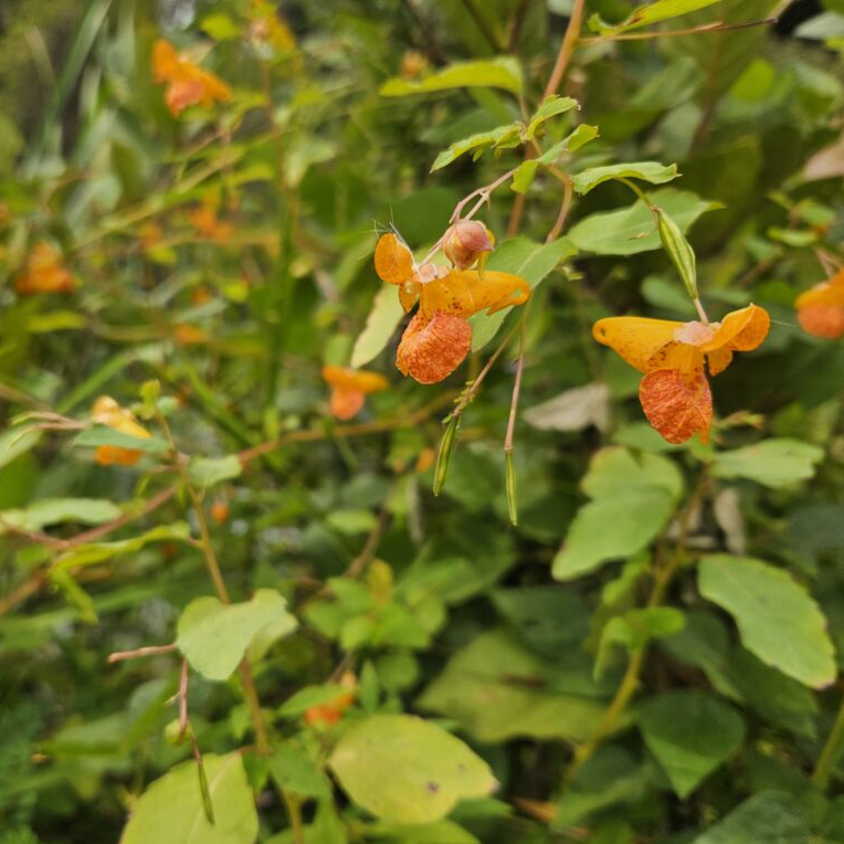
the green seed pod at pixel (678,250) compared to the drooping leaf at pixel (407,769), nearer - the green seed pod
the green leaf at pixel (515,693) z-depth - 26.3 centimetres
further back: point (834,528) or point (773,636) - point (834,528)
distance camera to point (507,673) - 26.8 centimetres
distance between the drooping leaf at pixel (407,769) and point (834,528) - 13.7 centimetres
measured depth of point (719,46) - 25.0 centimetres
distance from the green leaf at pixel (515,693) to the green seed pod at pixel (678,250) - 15.7 centimetres
